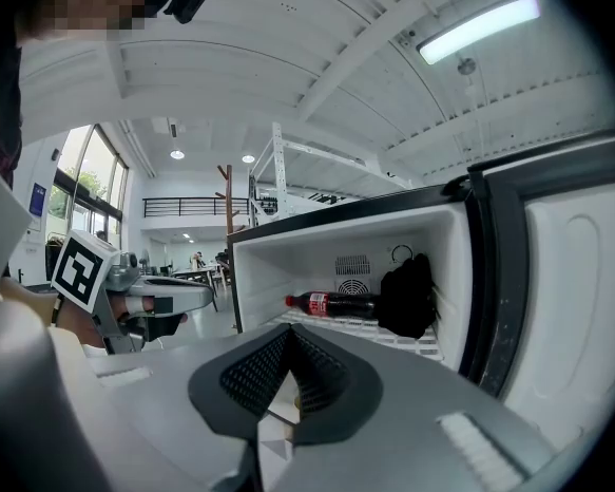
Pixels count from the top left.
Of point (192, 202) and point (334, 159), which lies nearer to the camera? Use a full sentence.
The nearer to the camera, of point (192, 202) and point (334, 159), is point (334, 159).
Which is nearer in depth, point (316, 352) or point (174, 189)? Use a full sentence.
Looking at point (316, 352) and point (174, 189), what sits nearer the lens is point (316, 352).
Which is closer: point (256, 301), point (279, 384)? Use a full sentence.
Comparing point (256, 301) and point (279, 384), the smaller distance from the camera belongs to point (279, 384).
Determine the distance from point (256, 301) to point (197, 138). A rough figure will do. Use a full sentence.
Point (256, 301) and point (197, 138) are 544 cm apart.
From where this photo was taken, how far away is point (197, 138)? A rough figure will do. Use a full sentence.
The z-distance from the camera to point (197, 138) is 348 cm.
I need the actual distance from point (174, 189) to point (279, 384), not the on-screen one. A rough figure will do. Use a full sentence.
Taking depth into account, point (174, 189) and point (279, 384) are 764 cm apart.
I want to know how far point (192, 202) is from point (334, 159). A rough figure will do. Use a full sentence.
In the real scene, point (192, 202) and point (334, 159) are separated by 653 cm, point to point.
